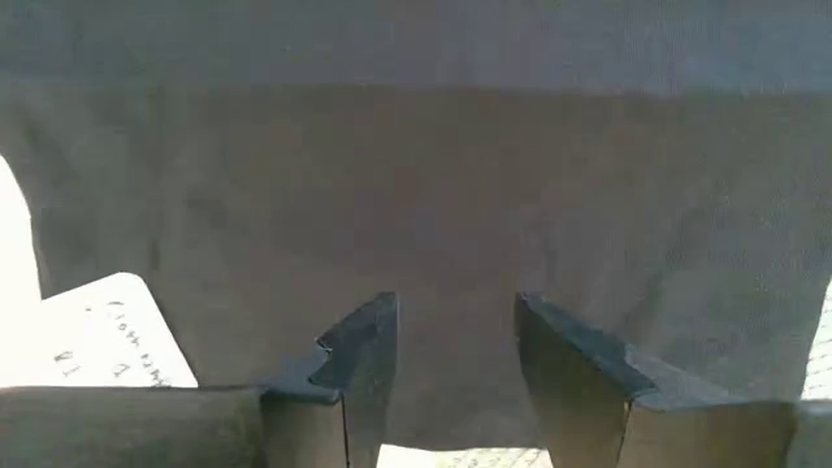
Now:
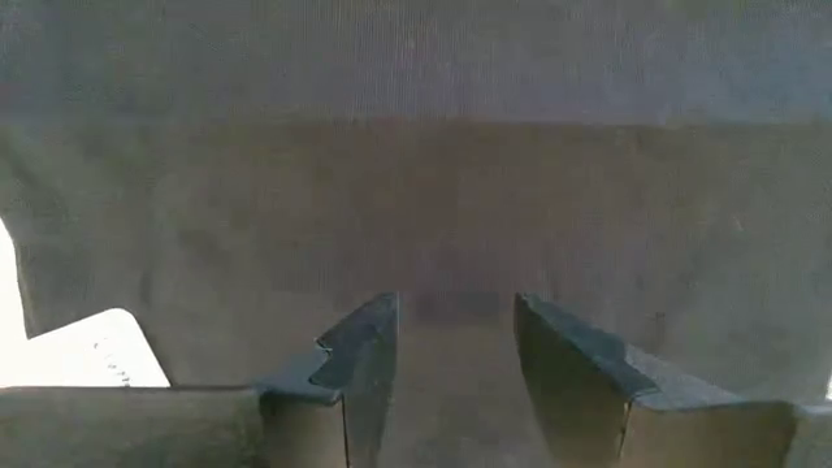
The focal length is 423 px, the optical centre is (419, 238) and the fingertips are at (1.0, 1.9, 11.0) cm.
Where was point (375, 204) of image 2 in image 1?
[374, 169]
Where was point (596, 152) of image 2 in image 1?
[585, 121]
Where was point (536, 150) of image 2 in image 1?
[528, 118]
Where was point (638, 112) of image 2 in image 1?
[630, 79]
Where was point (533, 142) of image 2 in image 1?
[525, 110]
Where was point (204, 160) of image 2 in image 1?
[212, 125]
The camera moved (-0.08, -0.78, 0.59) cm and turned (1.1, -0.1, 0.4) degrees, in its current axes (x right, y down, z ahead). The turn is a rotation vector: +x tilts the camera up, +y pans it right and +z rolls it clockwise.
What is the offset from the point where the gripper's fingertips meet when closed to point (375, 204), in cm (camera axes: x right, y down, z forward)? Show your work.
Match in image 1: (374, 169)
Lens distortion: small
Without the rotation = (374, 169) rotated by (-1.1, 0.1, -0.4) degrees = (374, 178)
Disparity in y = 178 - 204 = -26 px
Pixels from centre = 178 - 238 = -60 px
Depth = (focal length * move down - pixels from centre * move ahead) / disparity = (423 * (-0.78) - (-60) * 0.59) / (-26) = (-329.94 - (-35.4)) / (-26) = -294.54 / (-26) = 11.3 cm
Right of the camera = (x - centre x) * depth / focal length = (375 - 419) * 11.3 / 423 = -1.2 cm
Down from the camera = (y - centre y) * depth / focal length = (204 - 238) * 11.3 / 423 = -0.9 cm
From the fingertips = (right, down, depth) - fingertips = (-1.2, -0.9, 11.3) - (1.0, 1.9, 11.0) = (-2.2, -2.8, 0.3) cm
Between the fingers? no
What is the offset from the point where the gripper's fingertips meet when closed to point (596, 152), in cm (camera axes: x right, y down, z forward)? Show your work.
Match in image 1: (585, 121)
Lens distortion: small
Without the rotation = (585, 121) rotated by (-1.1, 0.1, -0.4) degrees = (584, 128)
Disparity in y = 128 - 152 = -24 px
Pixels from centre = 128 - 238 = -110 px
Depth = (focal length * move down - pixels from centre * move ahead) / disparity = (423 * (-0.78) - (-110) * 0.59) / (-24) = (-329.94 - (-64.9)) / (-24) = -265.04 / (-24) = 11.0 cm
Right of the camera = (x - centre x) * depth / focal length = (596 - 419) * 11.0 / 423 = 4.6 cm
Down from the camera = (y - centre y) * depth / focal length = (152 - 238) * 11.0 / 423 = -2.2 cm
From the fingertips = (right, down, depth) - fingertips = (4.6, -2.2, 11.0) - (1.0, 1.9, 11.0) = (3.6, -4.1, 0.0) cm
Between the fingers? no
